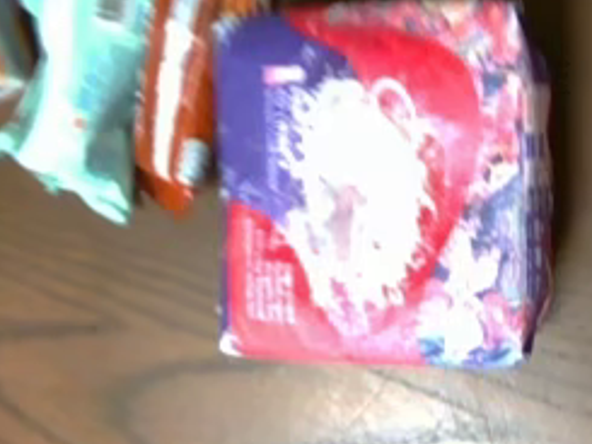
the package at (385, 95) width: 12 cm
